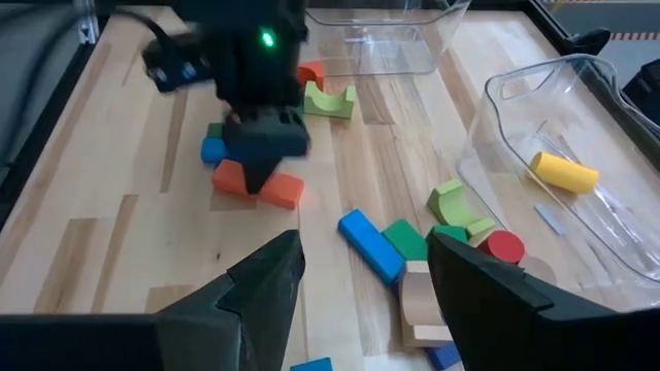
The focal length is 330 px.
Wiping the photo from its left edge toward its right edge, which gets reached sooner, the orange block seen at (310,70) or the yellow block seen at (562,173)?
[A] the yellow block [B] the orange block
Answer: B
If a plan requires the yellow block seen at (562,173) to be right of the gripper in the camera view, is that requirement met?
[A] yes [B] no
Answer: A
